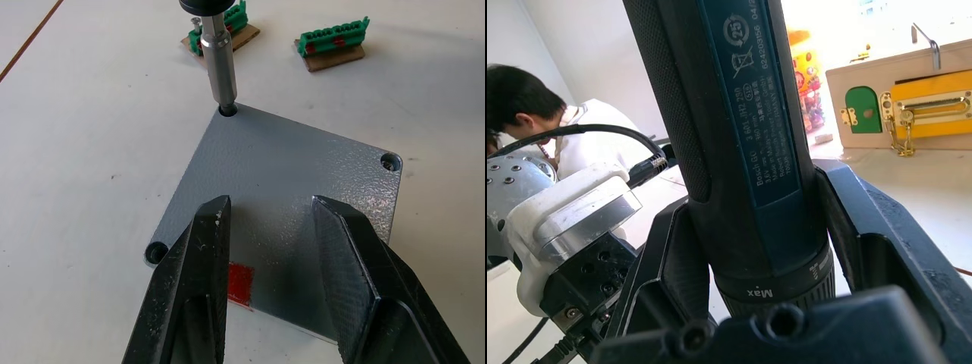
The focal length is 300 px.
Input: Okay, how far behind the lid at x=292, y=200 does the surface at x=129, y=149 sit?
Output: 71 millimetres
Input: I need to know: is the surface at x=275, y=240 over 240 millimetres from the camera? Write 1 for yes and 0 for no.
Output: 0
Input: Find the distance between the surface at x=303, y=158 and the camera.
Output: 113 millimetres
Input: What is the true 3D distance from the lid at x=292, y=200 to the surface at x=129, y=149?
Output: 114 millimetres
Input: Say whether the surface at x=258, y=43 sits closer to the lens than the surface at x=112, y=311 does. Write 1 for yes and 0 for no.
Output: 0
